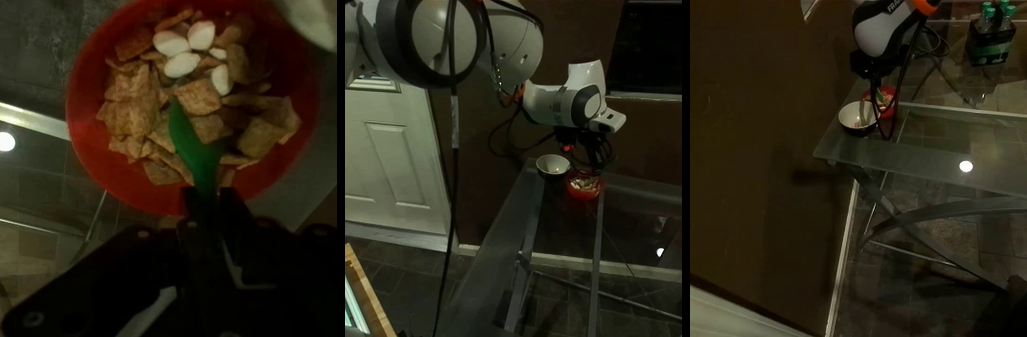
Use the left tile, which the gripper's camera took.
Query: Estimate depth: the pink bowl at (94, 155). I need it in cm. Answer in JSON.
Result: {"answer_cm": 18.6}
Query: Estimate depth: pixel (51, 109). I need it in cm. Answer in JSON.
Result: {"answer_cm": 23.8}
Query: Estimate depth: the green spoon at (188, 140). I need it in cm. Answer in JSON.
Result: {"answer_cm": 16.2}
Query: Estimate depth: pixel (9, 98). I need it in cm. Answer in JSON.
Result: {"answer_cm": 22.9}
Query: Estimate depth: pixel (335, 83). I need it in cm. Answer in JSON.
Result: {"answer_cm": 23.5}
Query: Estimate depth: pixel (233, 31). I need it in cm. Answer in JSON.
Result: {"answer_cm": 15.8}
